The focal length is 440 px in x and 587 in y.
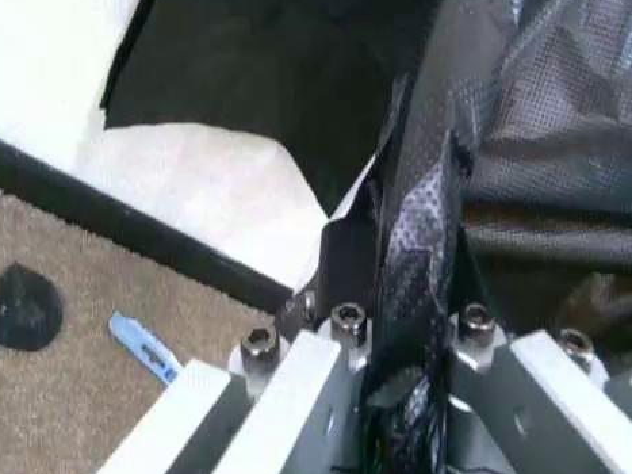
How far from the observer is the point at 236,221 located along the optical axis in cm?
49.4

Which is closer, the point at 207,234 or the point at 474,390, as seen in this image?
the point at 474,390

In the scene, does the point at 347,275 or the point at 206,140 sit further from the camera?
the point at 206,140

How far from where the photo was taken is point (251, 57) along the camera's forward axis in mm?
295

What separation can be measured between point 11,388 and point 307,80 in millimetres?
336

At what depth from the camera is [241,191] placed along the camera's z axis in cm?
46.0

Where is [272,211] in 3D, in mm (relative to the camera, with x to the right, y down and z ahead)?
(-46, -21, 483)

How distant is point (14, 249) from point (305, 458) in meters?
0.472

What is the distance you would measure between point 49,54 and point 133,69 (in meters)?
0.118

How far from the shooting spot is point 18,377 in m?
0.418

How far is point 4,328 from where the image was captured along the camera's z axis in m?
0.421

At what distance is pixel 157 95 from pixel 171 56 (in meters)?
0.031

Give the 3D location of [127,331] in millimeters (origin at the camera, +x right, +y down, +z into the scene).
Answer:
(-203, 76, 496)

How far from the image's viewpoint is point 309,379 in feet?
0.248

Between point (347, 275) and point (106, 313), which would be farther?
point (106, 313)

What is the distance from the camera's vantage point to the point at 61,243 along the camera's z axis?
475 millimetres

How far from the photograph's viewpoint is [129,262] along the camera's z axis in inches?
20.46
